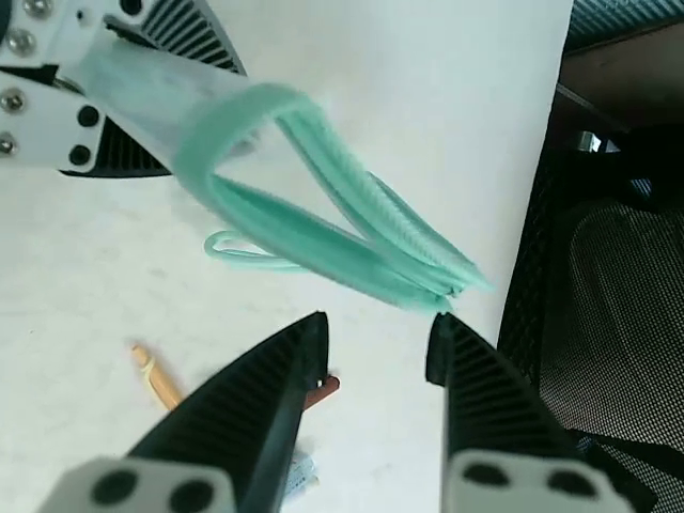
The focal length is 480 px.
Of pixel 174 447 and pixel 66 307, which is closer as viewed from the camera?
pixel 174 447

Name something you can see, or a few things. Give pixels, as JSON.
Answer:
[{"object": "open-mouthed pouch", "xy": [322, 229]}]

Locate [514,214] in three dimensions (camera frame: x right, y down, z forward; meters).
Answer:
(0.180, -0.037, 0.494)

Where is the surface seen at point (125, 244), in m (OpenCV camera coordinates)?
(-0.124, -0.004, 0.285)

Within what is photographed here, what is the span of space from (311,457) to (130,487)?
1.133 ft

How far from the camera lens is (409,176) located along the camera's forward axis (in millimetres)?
406

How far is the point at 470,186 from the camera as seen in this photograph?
0.448 m

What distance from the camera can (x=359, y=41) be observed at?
361 mm

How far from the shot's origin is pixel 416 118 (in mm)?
404

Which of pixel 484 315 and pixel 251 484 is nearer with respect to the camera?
pixel 251 484

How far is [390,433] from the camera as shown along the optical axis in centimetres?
43.9

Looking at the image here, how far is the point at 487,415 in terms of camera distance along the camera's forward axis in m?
0.087

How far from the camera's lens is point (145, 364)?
30.7cm

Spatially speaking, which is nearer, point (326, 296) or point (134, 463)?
point (134, 463)

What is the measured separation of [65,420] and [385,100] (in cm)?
30.9

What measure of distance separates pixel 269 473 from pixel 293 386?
22 millimetres

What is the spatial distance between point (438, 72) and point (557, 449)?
38.1cm

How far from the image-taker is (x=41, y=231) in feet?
0.848
